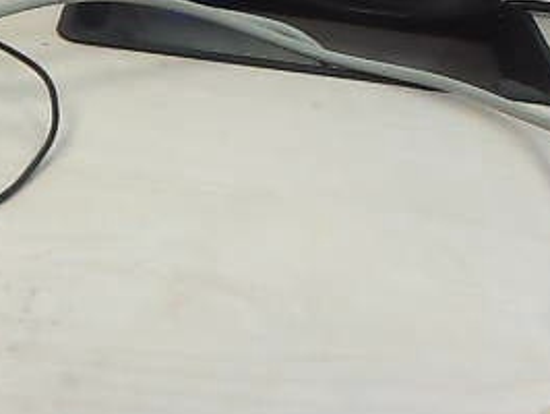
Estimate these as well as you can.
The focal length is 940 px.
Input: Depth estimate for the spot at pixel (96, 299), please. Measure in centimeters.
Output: Around 31.7 centimeters
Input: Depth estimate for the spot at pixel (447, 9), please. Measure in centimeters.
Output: Around 54.1 centimeters
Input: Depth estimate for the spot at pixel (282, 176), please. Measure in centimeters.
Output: Around 38.8 centimeters
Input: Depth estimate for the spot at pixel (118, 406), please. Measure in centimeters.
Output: Around 28.6 centimeters
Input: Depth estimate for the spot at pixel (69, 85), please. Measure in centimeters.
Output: Around 41.6 centimeters
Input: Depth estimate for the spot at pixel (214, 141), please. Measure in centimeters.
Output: Around 40.0 centimeters
